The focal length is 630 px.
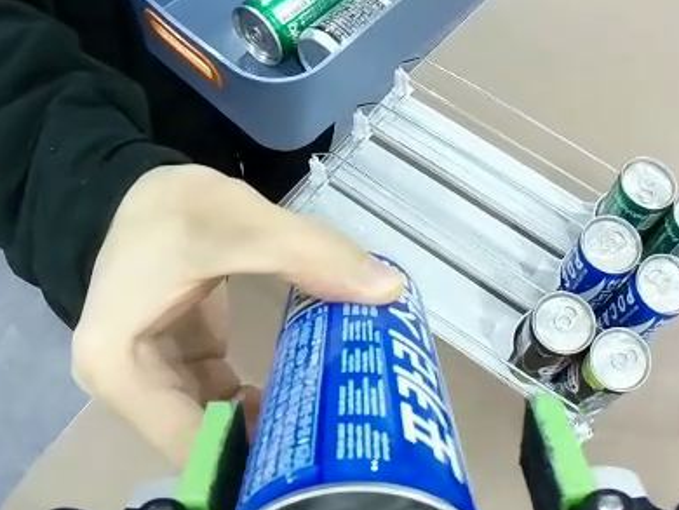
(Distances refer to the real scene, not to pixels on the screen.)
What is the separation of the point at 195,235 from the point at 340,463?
4.48 inches

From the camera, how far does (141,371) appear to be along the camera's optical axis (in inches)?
8.10

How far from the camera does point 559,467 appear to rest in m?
0.112

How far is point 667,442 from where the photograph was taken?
0.533 meters

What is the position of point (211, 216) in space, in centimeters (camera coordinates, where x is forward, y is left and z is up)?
(20.3, 4.2, 1.2)

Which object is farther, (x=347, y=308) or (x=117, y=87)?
(x=117, y=87)

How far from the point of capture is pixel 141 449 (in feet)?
1.877

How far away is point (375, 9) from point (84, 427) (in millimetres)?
478

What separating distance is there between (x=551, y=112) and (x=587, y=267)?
0.919 feet

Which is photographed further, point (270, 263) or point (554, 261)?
point (554, 261)

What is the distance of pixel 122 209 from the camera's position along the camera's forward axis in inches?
8.80

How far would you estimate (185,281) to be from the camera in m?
0.203

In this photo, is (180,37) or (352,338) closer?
(352,338)

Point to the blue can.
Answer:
(349,402)

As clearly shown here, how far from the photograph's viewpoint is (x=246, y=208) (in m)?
0.202

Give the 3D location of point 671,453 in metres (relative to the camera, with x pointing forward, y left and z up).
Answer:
(0.529, -0.319, -0.198)

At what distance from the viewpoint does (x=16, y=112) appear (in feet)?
0.863

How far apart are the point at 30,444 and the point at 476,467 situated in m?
1.348
